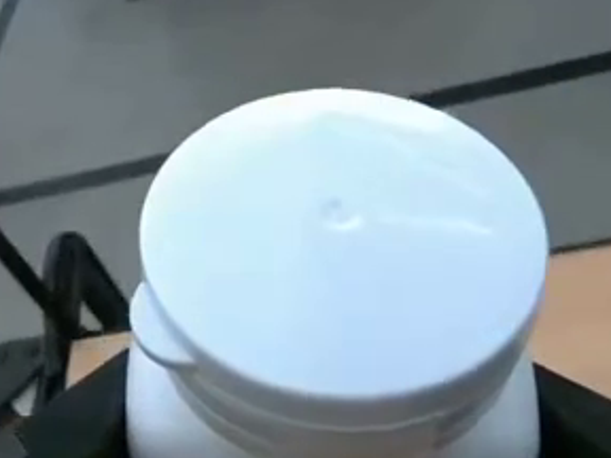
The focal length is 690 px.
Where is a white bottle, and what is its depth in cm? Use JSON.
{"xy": [332, 393], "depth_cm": 5.9}
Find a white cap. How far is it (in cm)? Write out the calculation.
Pixel: (336, 300)
Endpoints: (141, 225), (529, 327)
Span in the image = √((529 − 141)² + (327 − 225)²) = 401 px
True span ≈ 3.7 cm
Distance from the camera = focal length × true span / span in the image = 690 × 3.7 / 401 = 6.4 cm
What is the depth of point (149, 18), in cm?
228.7
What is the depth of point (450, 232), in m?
0.066
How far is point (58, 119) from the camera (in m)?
2.076
